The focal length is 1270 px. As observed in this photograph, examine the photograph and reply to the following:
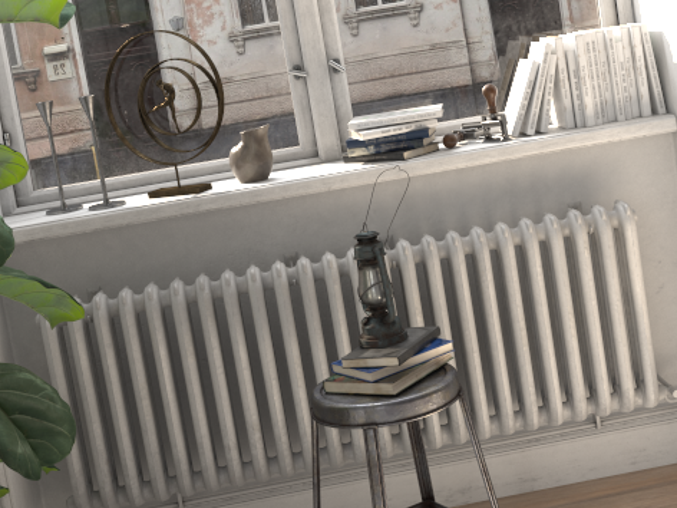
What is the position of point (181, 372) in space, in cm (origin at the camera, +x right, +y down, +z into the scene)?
(-41, 30, 335)

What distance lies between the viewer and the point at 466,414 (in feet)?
9.21

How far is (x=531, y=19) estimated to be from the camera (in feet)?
11.4

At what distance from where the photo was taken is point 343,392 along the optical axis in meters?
2.82

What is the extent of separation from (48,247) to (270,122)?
2.24 ft

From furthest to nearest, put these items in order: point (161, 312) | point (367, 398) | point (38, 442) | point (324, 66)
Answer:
point (324, 66) → point (161, 312) → point (367, 398) → point (38, 442)

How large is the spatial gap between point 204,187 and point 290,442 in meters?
0.71

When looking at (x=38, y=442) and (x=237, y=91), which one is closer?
(x=38, y=442)

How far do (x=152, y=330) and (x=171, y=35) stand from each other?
83 cm

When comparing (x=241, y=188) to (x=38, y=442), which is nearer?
(x=38, y=442)

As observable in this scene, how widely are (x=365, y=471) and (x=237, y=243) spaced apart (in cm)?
70

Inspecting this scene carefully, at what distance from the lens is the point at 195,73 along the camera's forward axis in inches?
136

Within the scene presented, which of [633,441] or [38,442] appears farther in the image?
[633,441]

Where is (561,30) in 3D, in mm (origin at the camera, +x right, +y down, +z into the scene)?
(622, -622, 3493)

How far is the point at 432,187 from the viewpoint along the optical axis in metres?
3.31

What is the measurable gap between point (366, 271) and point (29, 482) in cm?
108

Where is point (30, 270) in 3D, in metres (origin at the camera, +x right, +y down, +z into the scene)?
(-0.78, 0.04, 3.28)

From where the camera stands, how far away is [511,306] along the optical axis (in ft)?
10.5

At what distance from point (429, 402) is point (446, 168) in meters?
0.74

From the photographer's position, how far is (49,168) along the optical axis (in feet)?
11.4

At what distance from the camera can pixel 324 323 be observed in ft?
11.0

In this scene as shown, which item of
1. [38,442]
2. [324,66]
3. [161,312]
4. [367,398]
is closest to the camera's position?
[38,442]

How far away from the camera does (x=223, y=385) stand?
3.18 m
